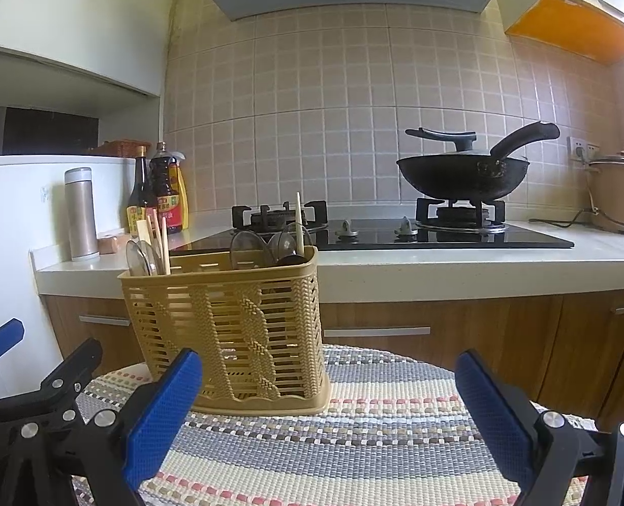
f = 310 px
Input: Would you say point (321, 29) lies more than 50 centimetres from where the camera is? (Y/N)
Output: Y.
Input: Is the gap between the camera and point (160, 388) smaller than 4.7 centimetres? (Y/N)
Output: N.
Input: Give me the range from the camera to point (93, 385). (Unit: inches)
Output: 12.0 inches.
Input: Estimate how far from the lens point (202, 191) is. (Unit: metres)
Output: It's 1.009 metres away.
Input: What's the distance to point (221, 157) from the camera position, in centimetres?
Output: 97.8 centimetres.
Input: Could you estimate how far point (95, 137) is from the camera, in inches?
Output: Roughly 38.9 inches from the viewpoint.
